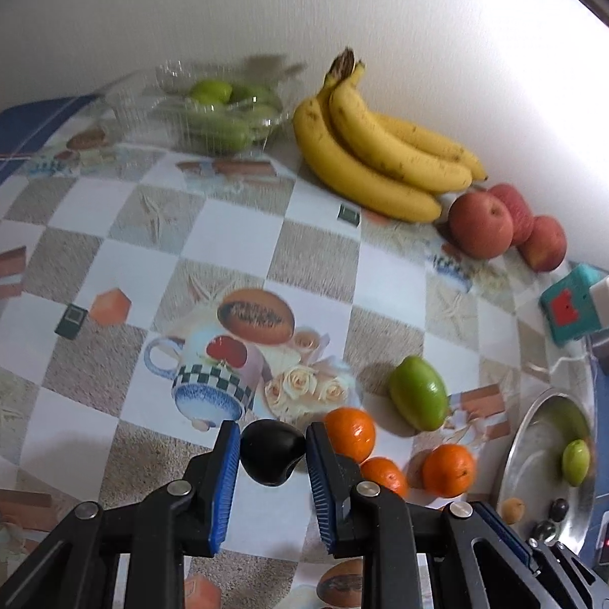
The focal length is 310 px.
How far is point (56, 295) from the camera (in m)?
0.19
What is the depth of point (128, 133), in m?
0.26
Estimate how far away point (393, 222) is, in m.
0.26
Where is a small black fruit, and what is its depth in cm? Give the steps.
Pixel: (272, 457)
Edges: (250, 477), (287, 423)
Apparent size = √((287 − 250)² + (477 − 423)²) = 65 px
True size ≈ 2.7 cm
Depth = focal length × true size / apparent size = 310 × 2.7 / 65 = 12.9 cm
